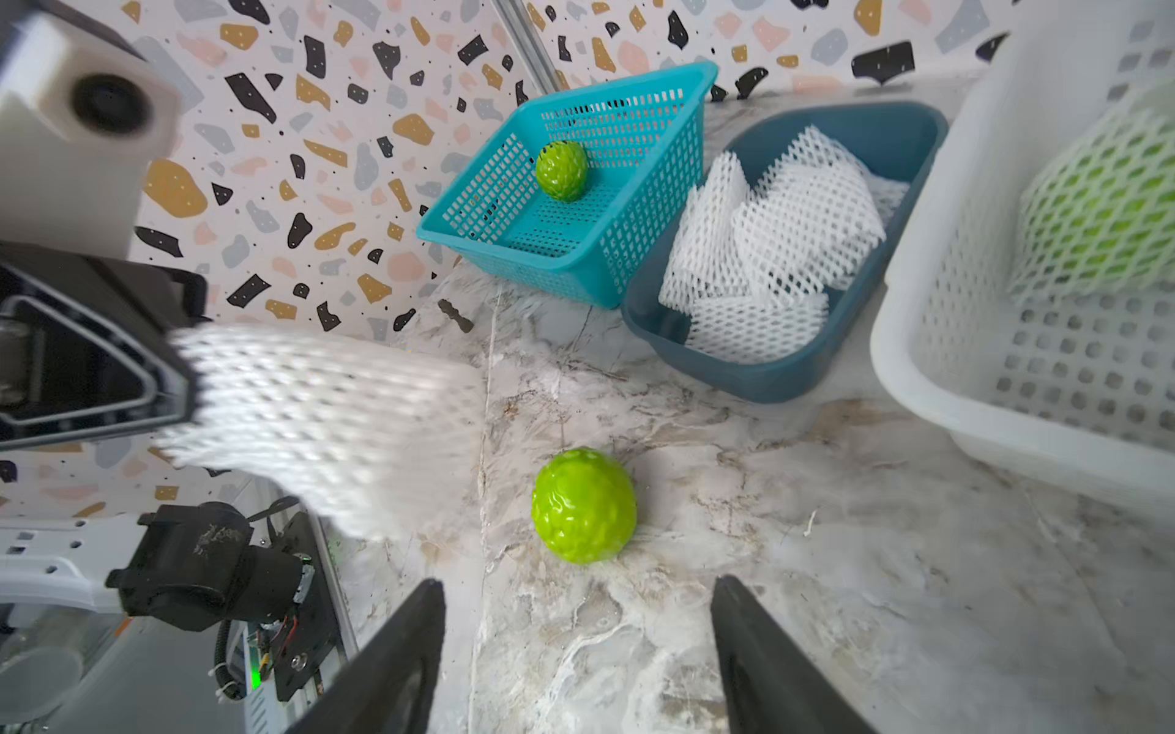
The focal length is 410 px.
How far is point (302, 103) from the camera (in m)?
0.57
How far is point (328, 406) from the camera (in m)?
0.12
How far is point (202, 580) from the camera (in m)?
0.35
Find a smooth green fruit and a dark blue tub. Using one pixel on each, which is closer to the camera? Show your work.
Smooth green fruit: at (585, 500), depth ≈ 26.5 cm
Dark blue tub: at (891, 133), depth ≈ 31.2 cm
Compare the depths: 26.5 < 31.2
Closer to the camera: smooth green fruit
